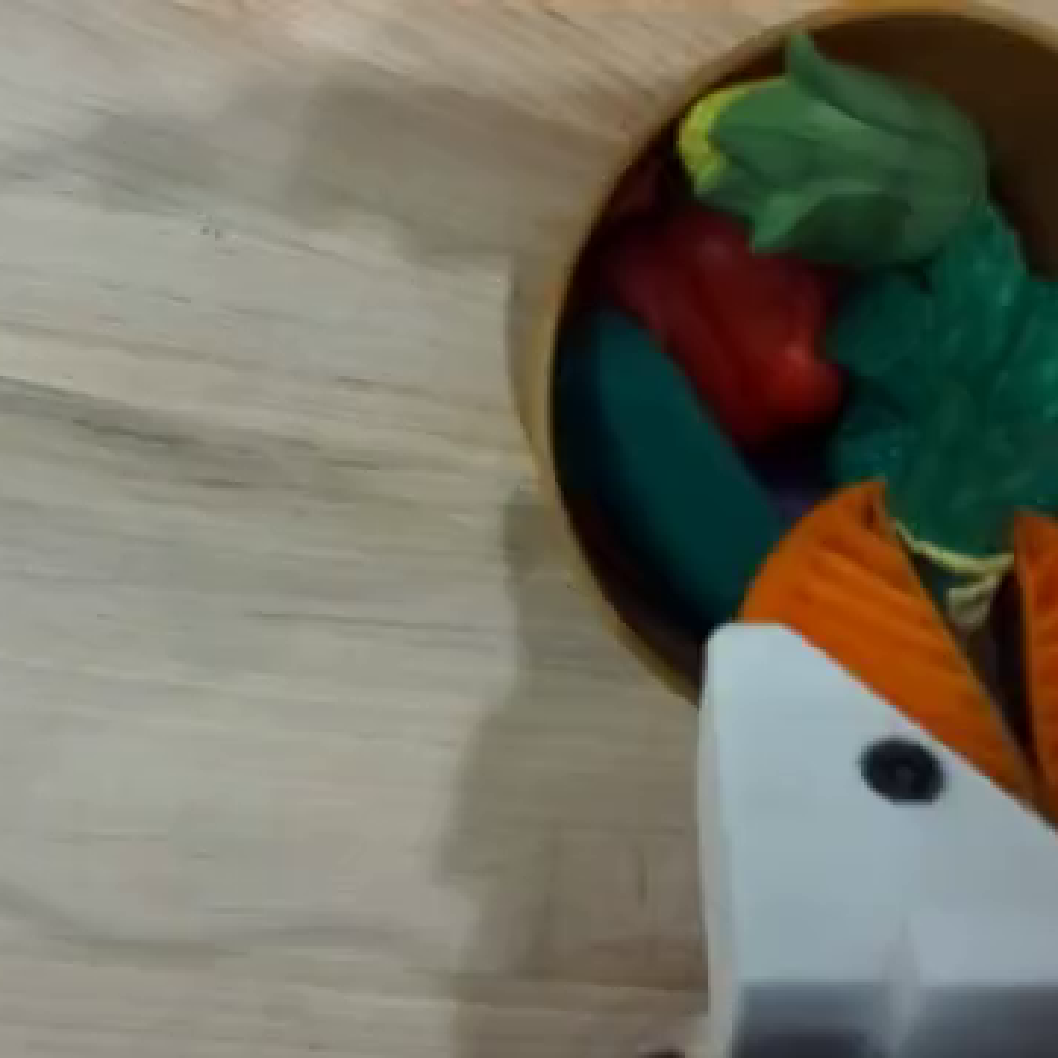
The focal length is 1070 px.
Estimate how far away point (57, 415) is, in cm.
24.8
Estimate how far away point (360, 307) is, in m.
0.261
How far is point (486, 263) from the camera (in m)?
0.266
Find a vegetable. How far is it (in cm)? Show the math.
Pixel: (733, 304)
Edge pixels: (662, 220), (827, 420)
Span in the image = √((827 − 662)² + (420 − 220)²) = 259 px
Physical span ≈ 4.9 cm
Depth = focal length × physical span / span in the image = 1070 × 4.9 / 259 = 20.2 cm
